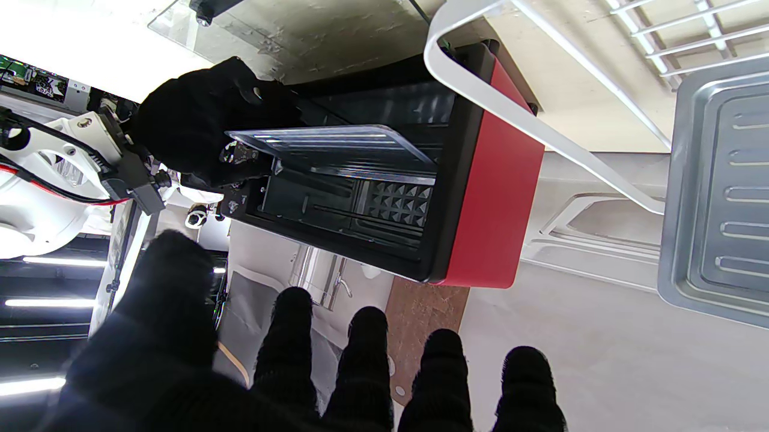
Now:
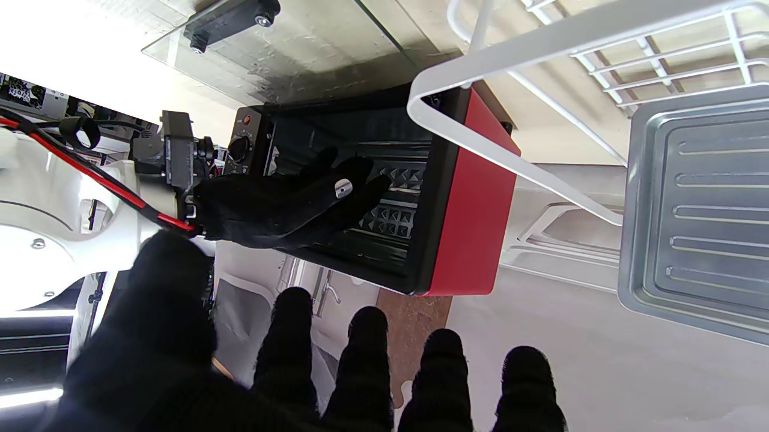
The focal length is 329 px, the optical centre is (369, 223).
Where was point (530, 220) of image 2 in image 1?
[554, 212]
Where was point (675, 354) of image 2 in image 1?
[714, 357]
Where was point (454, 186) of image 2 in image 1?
[474, 164]
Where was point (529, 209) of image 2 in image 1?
[553, 201]
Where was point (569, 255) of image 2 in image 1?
[596, 249]
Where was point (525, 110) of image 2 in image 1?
[552, 88]
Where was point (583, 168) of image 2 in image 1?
[613, 155]
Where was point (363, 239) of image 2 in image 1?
[376, 228]
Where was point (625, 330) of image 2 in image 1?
[657, 330]
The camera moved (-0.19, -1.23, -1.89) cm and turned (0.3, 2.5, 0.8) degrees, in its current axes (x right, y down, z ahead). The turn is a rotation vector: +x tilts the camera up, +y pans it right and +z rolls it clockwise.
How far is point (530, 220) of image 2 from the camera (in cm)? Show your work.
Same point in image 1: (554, 212)
Lens distortion: small
With the camera's turn undone = (554, 212) rotated by (-0.3, -2.5, -0.8) degrees = (535, 212)
Shift in y = 212 - 220 = -8 px, too small to triangulate
Estimated depth ~ 48.1 cm
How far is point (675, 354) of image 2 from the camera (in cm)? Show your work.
Same point in image 1: (714, 357)
Lens distortion: too large to triangulate
Estimated depth ~ 37.7 cm
